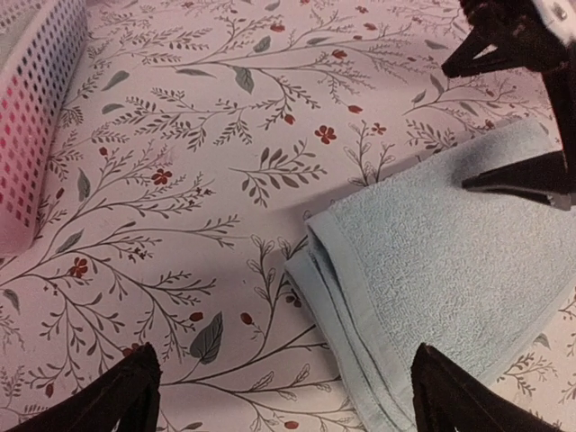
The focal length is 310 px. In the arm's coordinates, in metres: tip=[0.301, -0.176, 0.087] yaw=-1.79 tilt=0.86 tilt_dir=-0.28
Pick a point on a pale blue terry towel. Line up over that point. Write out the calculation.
Pale blue terry towel: pixel (417, 260)
Going straight down, the gripper lands at: (277, 354)
Error right in the picture ≈ 0.090 m
Error up in the picture ≈ 0.055 m
Picture right, in the arm's axes = (cos(yaw), sin(yaw)) = (cos(-1.79), sin(-1.79)) = (-0.217, -0.976)
Picture up, in the arm's axes = (-sin(yaw), cos(yaw)) = (0.976, -0.217)
Move = error right × picture right + error up × picture up = 0.090 × (-0.217, -0.976) + 0.055 × (0.976, -0.217) = (0.034, -0.100) m
New position = tip + move = (0.301, -0.176) + (0.034, -0.100) = (0.335, -0.276) m
Distance to move = √(0.034² + (-0.100)²) = 0.106 m
Already lined up (within 0.02 m)? 0.106 ≥ 0.02, so no
